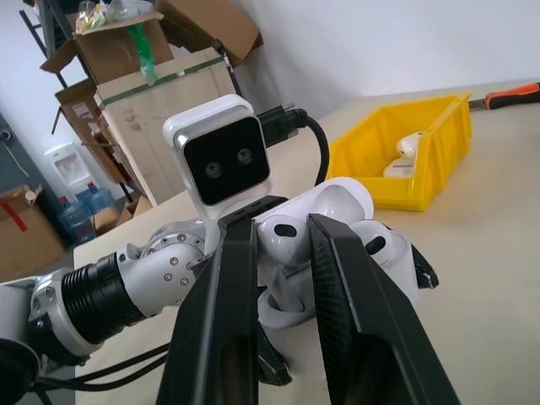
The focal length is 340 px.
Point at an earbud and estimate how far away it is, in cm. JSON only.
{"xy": [375, 236], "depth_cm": 10.2}
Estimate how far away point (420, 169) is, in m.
0.332
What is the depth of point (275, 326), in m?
0.102
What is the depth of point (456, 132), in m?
0.393
